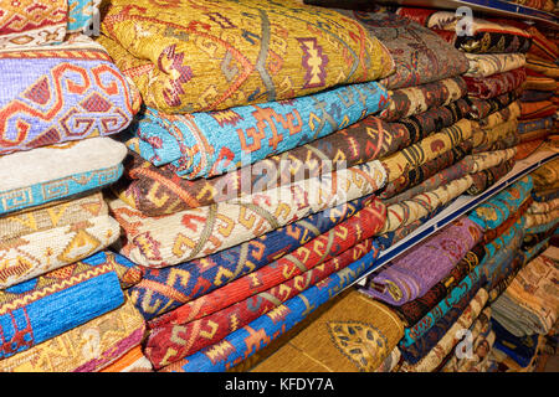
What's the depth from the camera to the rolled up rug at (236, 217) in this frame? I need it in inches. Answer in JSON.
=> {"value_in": 36.0}
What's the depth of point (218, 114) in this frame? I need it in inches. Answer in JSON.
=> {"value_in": 33.4}
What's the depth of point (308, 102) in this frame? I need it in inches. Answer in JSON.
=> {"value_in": 38.3}
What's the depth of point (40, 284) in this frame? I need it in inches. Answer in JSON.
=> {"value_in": 29.3}
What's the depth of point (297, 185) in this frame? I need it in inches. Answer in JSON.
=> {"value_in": 40.2}
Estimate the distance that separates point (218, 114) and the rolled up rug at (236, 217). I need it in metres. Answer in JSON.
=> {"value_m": 0.180}
